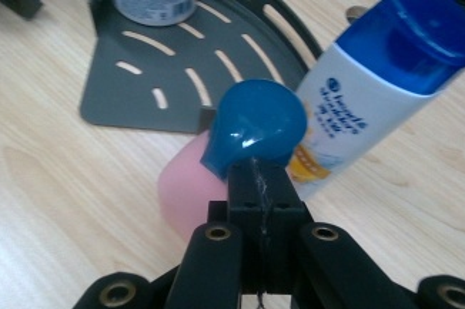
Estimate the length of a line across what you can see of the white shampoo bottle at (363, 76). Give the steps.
True span ≈ 5.1 cm
Edges: (335, 41), (400, 123)
Span in pixels = √((400 - 335)² + (123 - 41)²) = 105 px
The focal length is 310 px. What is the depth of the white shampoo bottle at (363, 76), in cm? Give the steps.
Distance = focal length × true span / span in pixels = 310 × 5.1 / 105 = 15.1 cm
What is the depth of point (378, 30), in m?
0.129
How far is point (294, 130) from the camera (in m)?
0.133
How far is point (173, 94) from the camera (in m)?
0.287
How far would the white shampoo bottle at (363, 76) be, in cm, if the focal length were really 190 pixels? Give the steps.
Distance = focal length × true span / span in pixels = 190 × 5.1 / 105 = 9.2 cm
